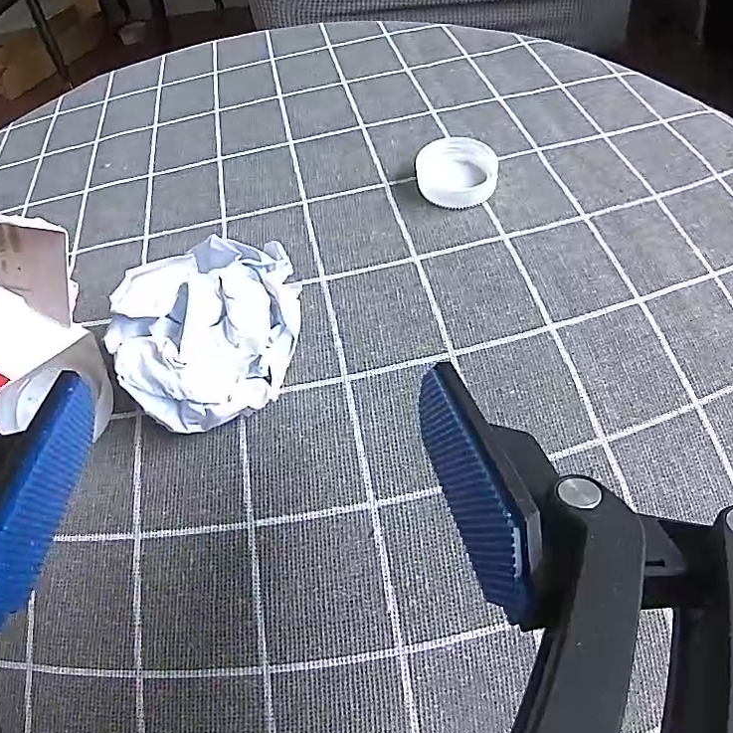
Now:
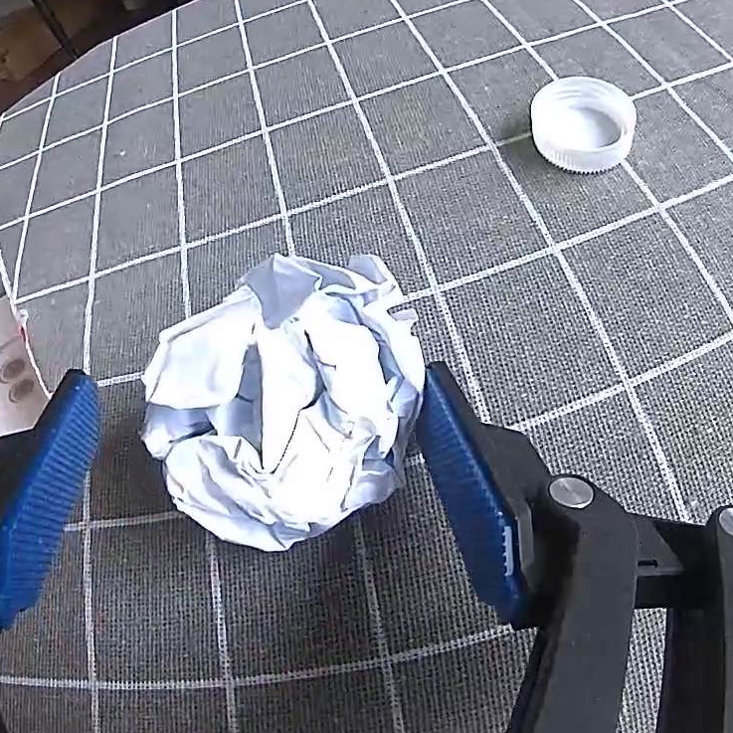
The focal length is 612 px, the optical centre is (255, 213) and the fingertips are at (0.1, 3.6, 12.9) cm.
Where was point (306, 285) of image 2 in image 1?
[230, 258]
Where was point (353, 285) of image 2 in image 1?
[260, 260]
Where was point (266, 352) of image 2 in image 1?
[193, 287]
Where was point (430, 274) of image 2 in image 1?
[320, 268]
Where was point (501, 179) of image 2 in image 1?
[387, 208]
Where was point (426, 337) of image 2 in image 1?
[309, 309]
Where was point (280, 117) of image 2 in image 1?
[233, 150]
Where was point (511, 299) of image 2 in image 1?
[376, 289]
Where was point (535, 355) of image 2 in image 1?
[386, 327]
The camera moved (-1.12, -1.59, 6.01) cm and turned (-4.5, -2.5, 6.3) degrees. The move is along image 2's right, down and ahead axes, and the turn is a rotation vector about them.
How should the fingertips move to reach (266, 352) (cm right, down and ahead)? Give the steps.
In image 1: (193, 287)
Lens distortion: small
Corrected for the turn = (193, 287) rotated by (4.5, 2.5, -6.3) degrees = (226, 243)
Parallax in y = 243 - 352 = -109 px
Pixels from centre = 243 - 213 = 30 px
Depth = (focal length × move down - pixels from centre × move ahead) / parallax = (612 × (-1.59) - 30 × 6.01) / (-109) = (-973.08 - 180.3) / (-109) = -1153.38 / (-109) = 10.6 cm
Right of the camera = (x - centre x) × depth / focal length = (266 - 255) × 10.6 / 612 = 0.2 cm
Down from the camera = (y - centre y) × depth / focal length = (352 - 213) × 10.6 / 612 = 2.4 cm
Offset = (right, down, depth) - fingertips = (0.2, 2.4, 10.6) - (0.1, 3.6, 12.9) = (0.1, -1.2, -2.3) cm
Between the fingers? maybe
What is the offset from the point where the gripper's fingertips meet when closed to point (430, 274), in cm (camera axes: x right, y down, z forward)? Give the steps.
In image 1: (320, 268)
Lens distortion: small
Corrected for the turn = (320, 268) rotated by (4.5, 2.5, -6.3) degrees = (350, 211)
Parallax in x = 350 - 430 = -80 px
Pixels from centre = 350 - 255 = 95 px
Depth = (focal length × move right - pixels from centre × move ahead) / parallax = (612 × (-1.12) - 95 × 6.01) / (-80) = (-685.44 - 570.95) / (-80) = -1256.39 / (-80) = 15.7 cm
Right of the camera ≈ 4.7 cm
Down from the camera ≈ 1.6 cm
Offset = (right, down, depth) - fingertips = (4.7, 1.6, 15.7) - (0.1, 3.6, 12.9) = (4.6, -2.0, 2.8) cm
Between the fingers? no
